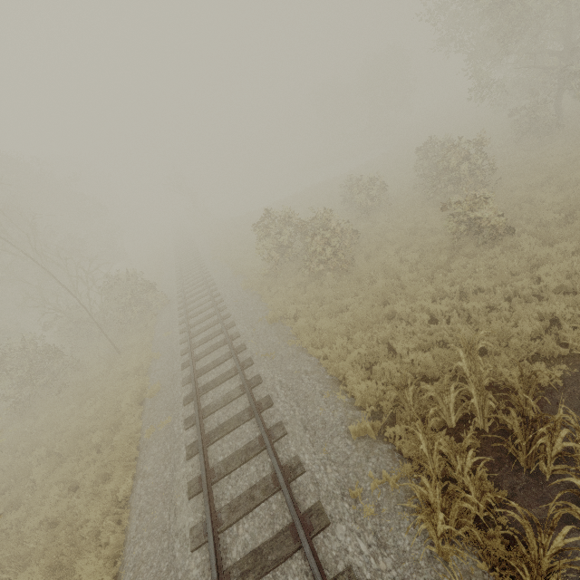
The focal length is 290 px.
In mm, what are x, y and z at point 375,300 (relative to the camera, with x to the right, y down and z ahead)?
(3138, 382, 10625)

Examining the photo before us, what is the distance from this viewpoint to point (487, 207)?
1027cm

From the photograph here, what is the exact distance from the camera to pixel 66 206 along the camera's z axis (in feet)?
100

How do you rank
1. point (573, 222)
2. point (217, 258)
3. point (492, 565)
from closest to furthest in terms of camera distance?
point (492, 565) → point (573, 222) → point (217, 258)

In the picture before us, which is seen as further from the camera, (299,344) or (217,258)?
(217,258)

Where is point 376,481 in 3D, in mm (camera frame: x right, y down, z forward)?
(1557, 3449, 5219)

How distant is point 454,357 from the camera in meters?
6.95

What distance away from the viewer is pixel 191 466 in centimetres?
701

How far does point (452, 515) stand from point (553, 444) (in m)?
1.95

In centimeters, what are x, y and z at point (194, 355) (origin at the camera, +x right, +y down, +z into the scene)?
(-377, 259, 1144)

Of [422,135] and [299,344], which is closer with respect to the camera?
[299,344]

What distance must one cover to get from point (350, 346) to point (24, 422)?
14.6 meters

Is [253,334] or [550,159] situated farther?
[550,159]

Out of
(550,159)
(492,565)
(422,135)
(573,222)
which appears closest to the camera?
(492,565)

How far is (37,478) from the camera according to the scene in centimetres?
912

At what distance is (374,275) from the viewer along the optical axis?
1207 centimetres

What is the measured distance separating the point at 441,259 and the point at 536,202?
5465mm

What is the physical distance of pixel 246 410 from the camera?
779cm

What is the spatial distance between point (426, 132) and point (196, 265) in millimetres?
33519

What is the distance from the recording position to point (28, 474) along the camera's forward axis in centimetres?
973

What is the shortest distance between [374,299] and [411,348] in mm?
2755
